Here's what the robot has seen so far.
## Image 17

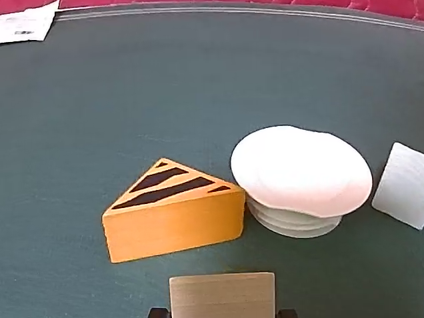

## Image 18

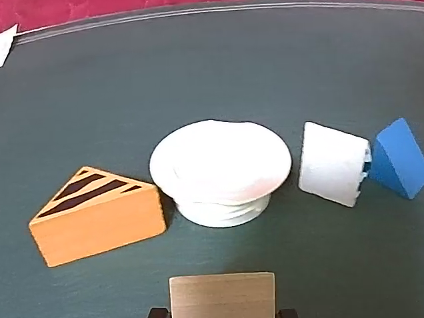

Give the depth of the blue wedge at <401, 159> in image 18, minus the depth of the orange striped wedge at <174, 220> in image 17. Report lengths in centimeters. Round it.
4 cm
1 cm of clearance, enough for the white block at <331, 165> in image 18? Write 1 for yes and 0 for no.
0
